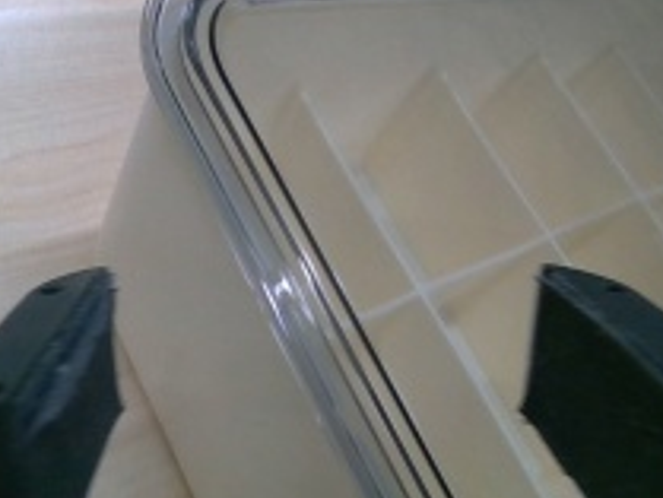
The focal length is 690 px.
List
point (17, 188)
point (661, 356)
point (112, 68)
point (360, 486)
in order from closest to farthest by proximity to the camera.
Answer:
point (661, 356) → point (360, 486) → point (17, 188) → point (112, 68)

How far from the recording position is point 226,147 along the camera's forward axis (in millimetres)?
115

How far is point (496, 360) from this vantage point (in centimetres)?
22.5

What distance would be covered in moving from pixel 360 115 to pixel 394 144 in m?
0.02

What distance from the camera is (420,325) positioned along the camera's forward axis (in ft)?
0.56

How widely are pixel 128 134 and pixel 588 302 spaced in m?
0.16

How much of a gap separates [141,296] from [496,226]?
0.368 ft

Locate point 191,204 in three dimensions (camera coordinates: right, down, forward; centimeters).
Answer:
(-2.7, -0.8, 12.9)

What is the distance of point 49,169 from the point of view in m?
0.19

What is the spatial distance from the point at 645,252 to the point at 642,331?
0.17 metres

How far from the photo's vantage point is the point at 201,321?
0.452ft

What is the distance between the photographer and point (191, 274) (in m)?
0.14

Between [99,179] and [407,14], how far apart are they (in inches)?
3.83

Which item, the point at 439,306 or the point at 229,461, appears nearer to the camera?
the point at 229,461

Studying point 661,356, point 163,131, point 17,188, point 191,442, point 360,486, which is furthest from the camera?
point 17,188

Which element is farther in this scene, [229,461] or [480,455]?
[480,455]

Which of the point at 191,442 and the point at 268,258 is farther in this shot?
the point at 191,442

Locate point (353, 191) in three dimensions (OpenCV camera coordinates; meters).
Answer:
(0.005, -0.014, 0.177)

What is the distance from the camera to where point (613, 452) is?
0.276 ft

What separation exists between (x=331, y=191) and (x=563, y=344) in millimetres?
97

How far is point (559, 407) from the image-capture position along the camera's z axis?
0.314ft

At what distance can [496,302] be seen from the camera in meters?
0.22

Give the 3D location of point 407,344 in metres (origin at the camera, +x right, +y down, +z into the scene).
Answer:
(0.018, 0.024, 0.174)
